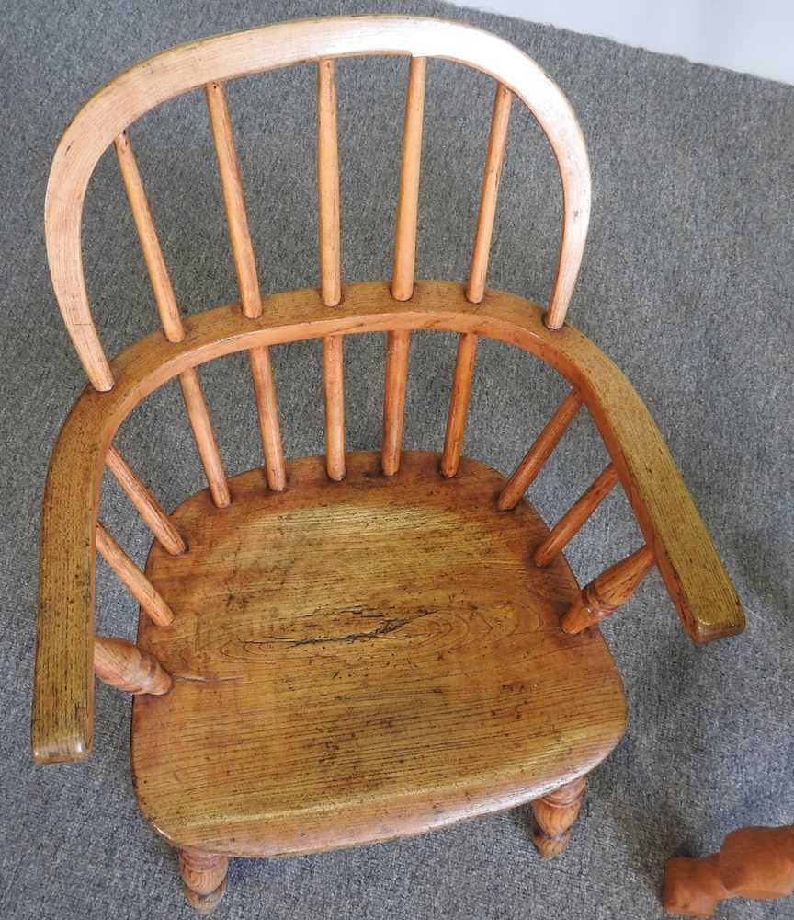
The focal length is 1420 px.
The camera's distance to the elm seat near 360,661 comes out to 94.5 centimeters.
The real-world width of the elm seat near 360,661 is close to 30.8 centimeters.
